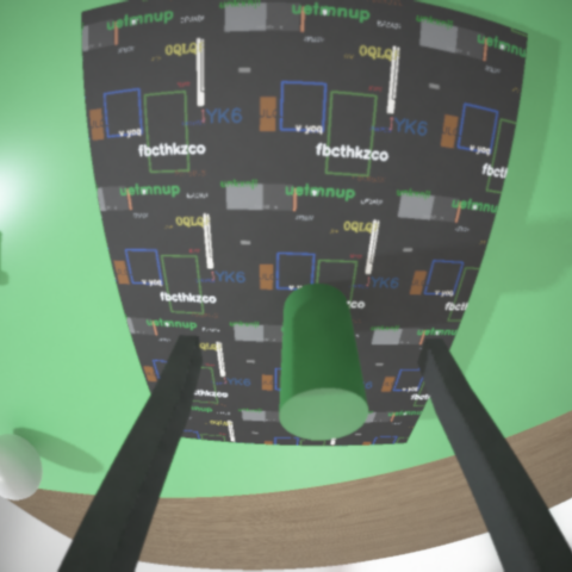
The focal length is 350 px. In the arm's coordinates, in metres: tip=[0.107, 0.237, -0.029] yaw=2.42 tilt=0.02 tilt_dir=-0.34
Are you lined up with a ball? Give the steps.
Ball: pixel (11, 466)
Spot straight below the gripper: (310, 290)
Error right in the image ~ -0.250 m
Error up in the image ~ -0.184 m
Image right, in the arm's axes = (cos(yaw), sin(yaw)) = (cos(2.42), sin(2.42)) = (-0.751, 0.661)
Image up, in the arm's axes = (-sin(yaw), cos(yaw)) = (-0.661, -0.751)
Move = error right * image right + error up * image up = -0.250 * (-0.751, 0.661) + (-0.184) * (-0.661, -0.751) = (0.309, -0.027) m
Goal = tip + move = (0.107, 0.237) + (0.309, -0.027) = (0.416, 0.210) m
Distance to move = sqrt(0.309**2 + (-0.027)**2) = 0.310 m
Lined up (within 0.02 m)? 0.310 >= 0.02, so no
